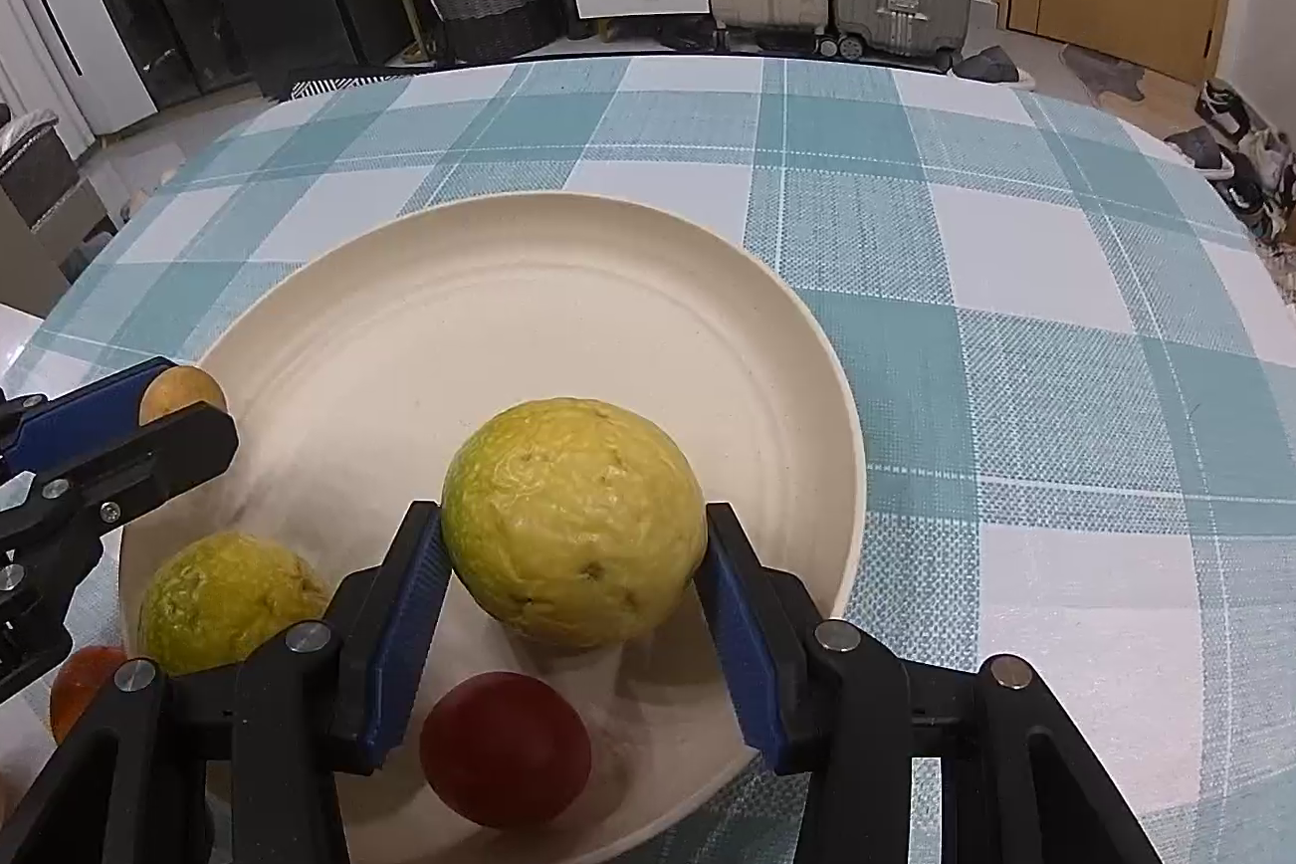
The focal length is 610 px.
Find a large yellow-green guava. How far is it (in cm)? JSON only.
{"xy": [571, 507], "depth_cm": 9.6}
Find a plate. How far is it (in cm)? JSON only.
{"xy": [355, 376], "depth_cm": 19.2}
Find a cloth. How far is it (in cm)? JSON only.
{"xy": [1014, 462], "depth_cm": 13.2}
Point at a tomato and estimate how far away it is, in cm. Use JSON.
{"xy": [505, 750], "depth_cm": 8.9}
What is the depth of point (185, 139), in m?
1.95
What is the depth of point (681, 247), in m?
0.17
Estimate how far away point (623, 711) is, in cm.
11.4
